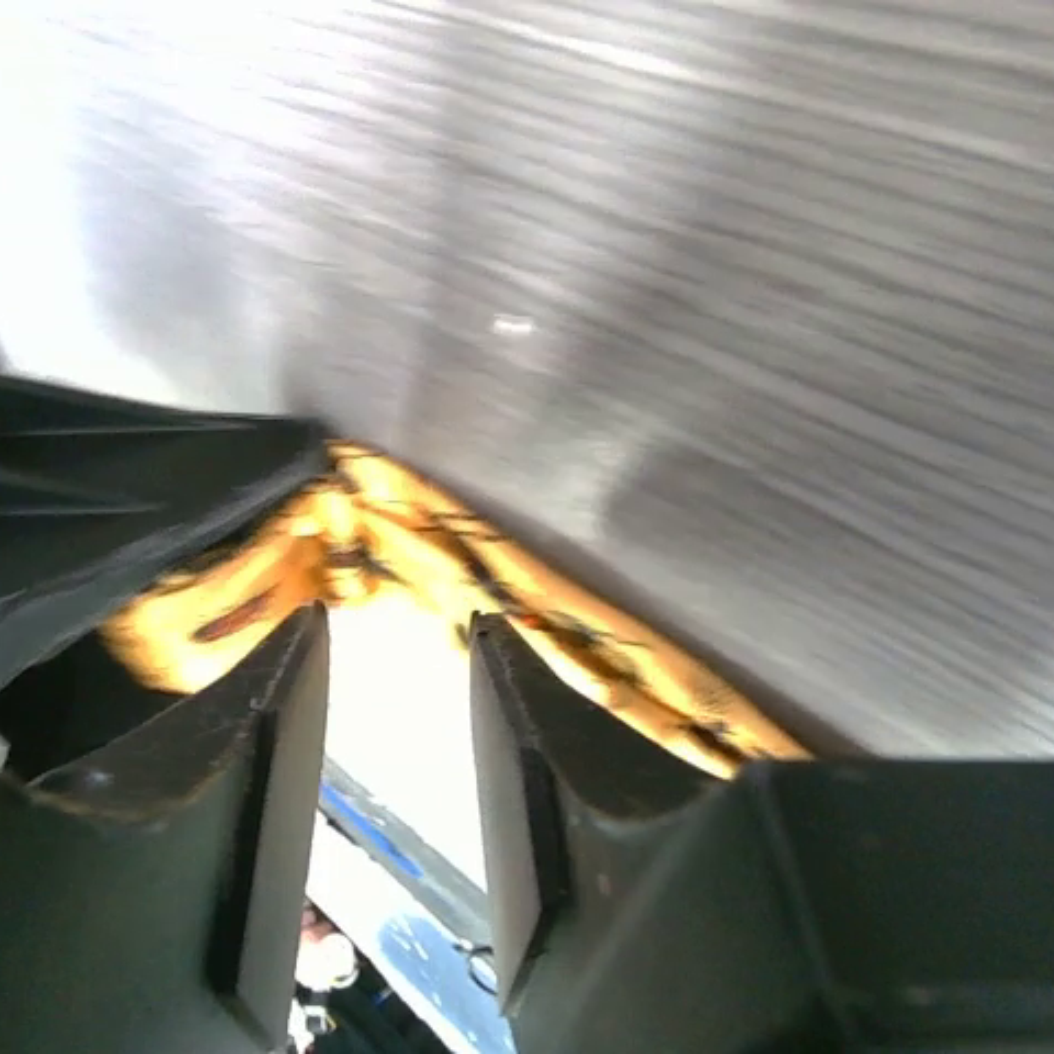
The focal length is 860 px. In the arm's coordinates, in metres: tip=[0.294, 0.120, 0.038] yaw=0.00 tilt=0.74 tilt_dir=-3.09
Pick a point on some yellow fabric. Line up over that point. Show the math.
Yellow fabric: at (369, 532)
Going straight down, the gripper lands at: (488, 542)
Offset right in the image ≈ -0.027 m
Offset up in the image ≈ -0.015 m
Image right, in the arm's axes = (cos(yaw), sin(yaw)) = (cos(0.00), sin(0.00)) = (1.000, 0.000)
Image up, in the arm's axes = (-sin(yaw), cos(yaw)) = (0.000, 1.000)
Move = offset right · image right + offset up · image up = -0.027 · (1.000, 0.000) + (-0.015) · (0.000, 1.000) = (-0.027, -0.015) m
Goal = tip + move = (0.294, 0.120) + (-0.027, -0.015) = (0.267, 0.105) m
Length of the move = √((-0.027)² + (-0.015)²) = 0.031 m
Lined up to begin with (within 0.02 m)? 0.031 ≥ 0.02, so no
